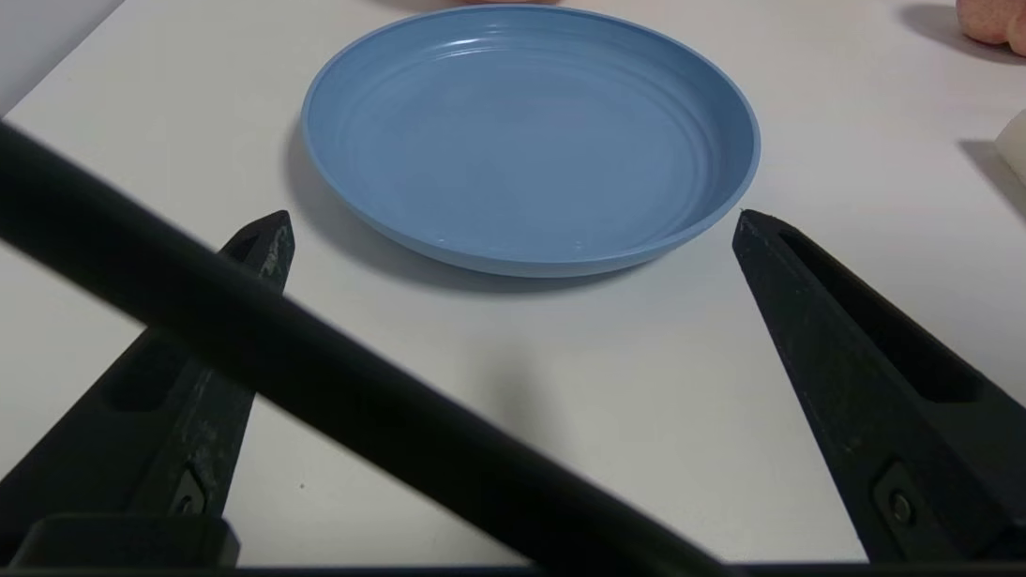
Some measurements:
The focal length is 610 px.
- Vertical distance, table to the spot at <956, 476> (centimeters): 11.1
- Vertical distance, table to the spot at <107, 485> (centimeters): 11.4
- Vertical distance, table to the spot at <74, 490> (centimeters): 11.5
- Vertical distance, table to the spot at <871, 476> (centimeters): 9.6
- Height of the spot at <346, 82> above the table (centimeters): 2.1
